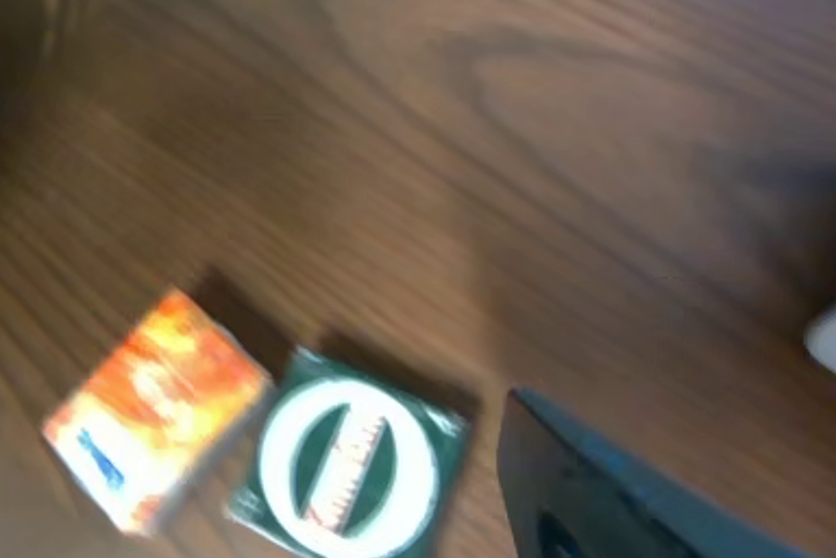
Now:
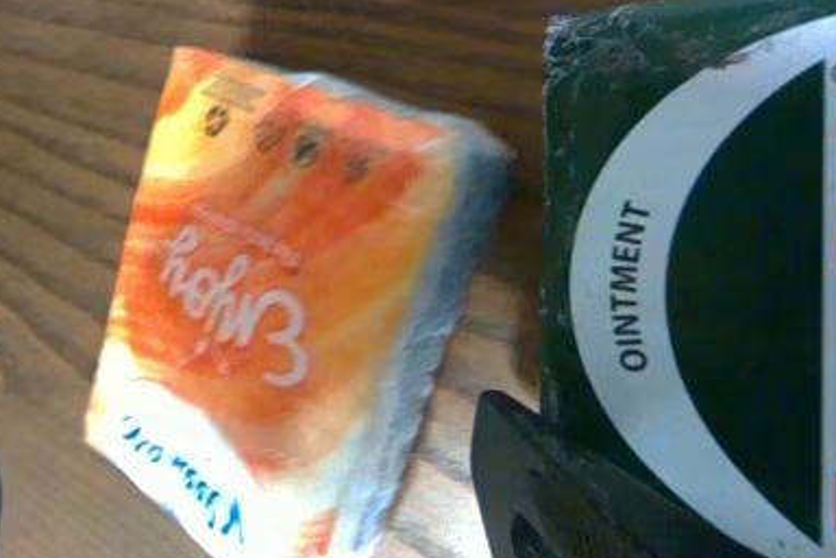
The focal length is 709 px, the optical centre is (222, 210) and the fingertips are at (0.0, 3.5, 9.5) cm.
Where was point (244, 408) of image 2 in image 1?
[155, 442]
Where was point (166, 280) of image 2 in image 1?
[133, 378]
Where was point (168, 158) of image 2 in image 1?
[155, 330]
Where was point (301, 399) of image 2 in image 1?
[179, 448]
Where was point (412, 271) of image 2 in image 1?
[232, 417]
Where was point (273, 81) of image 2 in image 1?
[210, 324]
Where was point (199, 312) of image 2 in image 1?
[144, 397]
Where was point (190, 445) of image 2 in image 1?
[116, 450]
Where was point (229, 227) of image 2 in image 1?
[173, 371]
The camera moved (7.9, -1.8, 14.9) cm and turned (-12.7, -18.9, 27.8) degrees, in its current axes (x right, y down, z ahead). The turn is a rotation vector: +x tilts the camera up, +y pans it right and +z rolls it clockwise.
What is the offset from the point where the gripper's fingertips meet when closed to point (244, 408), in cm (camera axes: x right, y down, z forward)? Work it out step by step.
Match in image 1: (155, 442)
Lens distortion: small
With the camera's turn undone = (155, 442) rotated by (12.7, 18.9, -27.8) degrees = (462, 236)
Parallax in x = 462 - 244 = 218 px
Pixels from centre = 462 - 222 = 240 px
Depth = (focal length * move right - pixels from centre * move ahead) / parallax = (709 * 7.9 - 240 * 14.9) / 218 = (5601.1 - 3576) / 218 = 2025.1 / 218 = 9.3 cm
Right of the camera = (x - centre x) * depth / focal length = (244 - 222) * 9.3 / 709 = 0.3 cm
Down from the camera = (y - centre y) * depth / focal length = (408 - 210) * 9.3 / 709 = 2.6 cm
Offset = (right, down, depth) - fingertips = (0.3, 2.6, 9.3) - (0.0, 3.5, 9.5) = (0.3, -0.9, -0.2) cm
Between the fingers? yes
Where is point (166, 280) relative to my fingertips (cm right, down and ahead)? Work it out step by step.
Match in image 1: (133, 378)
Lens distortion: small
With the camera's turn undone = (133, 378) rotated by (12.7, 18.9, -27.8) degrees = (412, 190)
Parallax in x = 412 - 166 = 246 px
Pixels from centre = 412 - 222 = 190 px
Depth = (focal length * move right - pixels from centre * move ahead) / parallax = (709 * 7.9 - 190 * 14.9) / 246 = (5601.1 - 2831) / 246 = 2770.1 / 246 = 11.3 cm
Right of the camera = (x - centre x) * depth / focal length = (166 - 222) * 11.3 / 709 = -0.9 cm
Down from the camera = (y - centre y) * depth / focal length = (280 - 210) * 11.3 / 709 = 1.1 cm
Offset = (right, down, depth) - fingertips = (-0.9, 1.1, 11.3) - (0.0, 3.5, 9.5) = (-0.9, -2.4, 1.8) cm
Between the fingers? no
